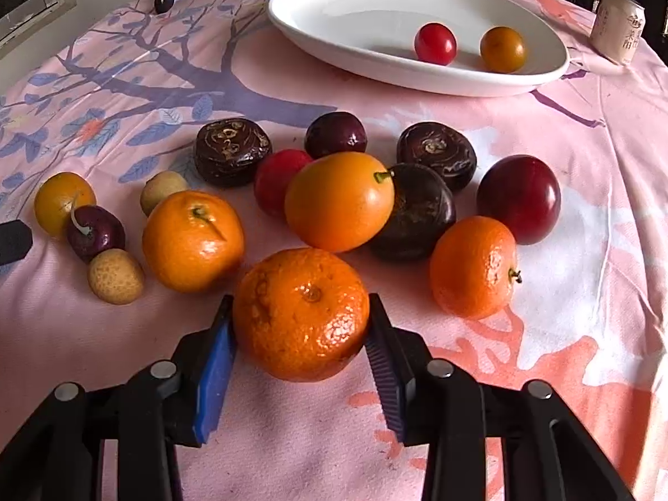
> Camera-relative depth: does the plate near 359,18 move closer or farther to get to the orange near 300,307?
Closer.
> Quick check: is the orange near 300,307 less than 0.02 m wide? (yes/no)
No.
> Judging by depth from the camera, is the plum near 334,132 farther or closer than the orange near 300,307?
Farther.
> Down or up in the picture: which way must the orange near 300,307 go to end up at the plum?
Up.
